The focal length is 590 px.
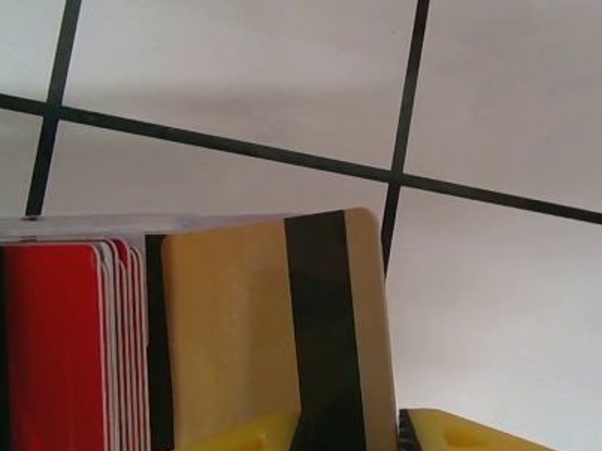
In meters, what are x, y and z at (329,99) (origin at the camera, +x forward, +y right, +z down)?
(0.178, 0.009, -0.038)

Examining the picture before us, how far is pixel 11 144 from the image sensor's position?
0.537 feet

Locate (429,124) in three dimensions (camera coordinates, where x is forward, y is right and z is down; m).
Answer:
(0.183, 0.040, -0.032)

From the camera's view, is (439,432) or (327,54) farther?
(327,54)

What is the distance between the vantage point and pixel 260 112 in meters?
0.174

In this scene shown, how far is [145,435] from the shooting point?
0.112m

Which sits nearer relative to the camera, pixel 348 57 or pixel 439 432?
pixel 439 432

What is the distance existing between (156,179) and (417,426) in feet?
0.371

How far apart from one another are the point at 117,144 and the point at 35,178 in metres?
0.023

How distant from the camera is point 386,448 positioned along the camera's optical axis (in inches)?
3.27

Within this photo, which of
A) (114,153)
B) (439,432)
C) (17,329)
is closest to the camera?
(439,432)

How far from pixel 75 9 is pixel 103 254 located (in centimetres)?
9.0

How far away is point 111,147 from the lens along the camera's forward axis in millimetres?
168

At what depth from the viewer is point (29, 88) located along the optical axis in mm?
164

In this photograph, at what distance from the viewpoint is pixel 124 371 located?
111 mm

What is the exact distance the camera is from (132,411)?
0.111 metres

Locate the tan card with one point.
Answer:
(232, 323)
